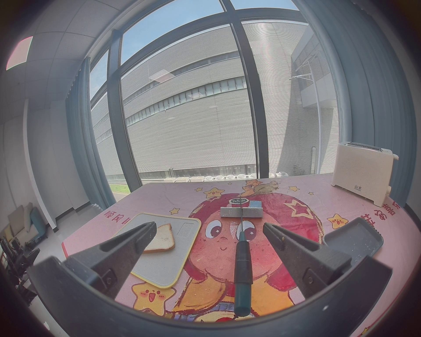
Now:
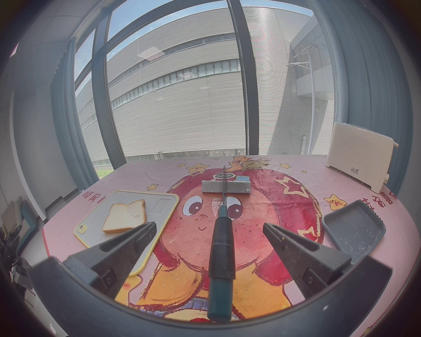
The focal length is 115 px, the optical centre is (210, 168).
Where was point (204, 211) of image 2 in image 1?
[224, 234]
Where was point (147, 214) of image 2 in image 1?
[174, 237]
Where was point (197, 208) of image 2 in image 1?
[217, 231]
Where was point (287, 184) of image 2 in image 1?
[294, 207]
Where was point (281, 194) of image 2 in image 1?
[289, 217]
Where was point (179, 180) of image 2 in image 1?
[199, 205]
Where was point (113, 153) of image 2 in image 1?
[127, 169]
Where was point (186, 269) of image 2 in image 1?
[212, 281]
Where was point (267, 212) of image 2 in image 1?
hidden
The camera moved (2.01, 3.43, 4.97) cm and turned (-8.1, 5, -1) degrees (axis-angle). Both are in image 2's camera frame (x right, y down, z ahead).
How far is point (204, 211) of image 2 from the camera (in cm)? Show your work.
Same point in image 1: (224, 234)
Lens distortion: too large to triangulate
Depth ~ 22.3 cm
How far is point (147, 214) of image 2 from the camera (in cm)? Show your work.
Same point in image 1: (174, 237)
Lens distortion: too large to triangulate
Depth ~ 21.8 cm
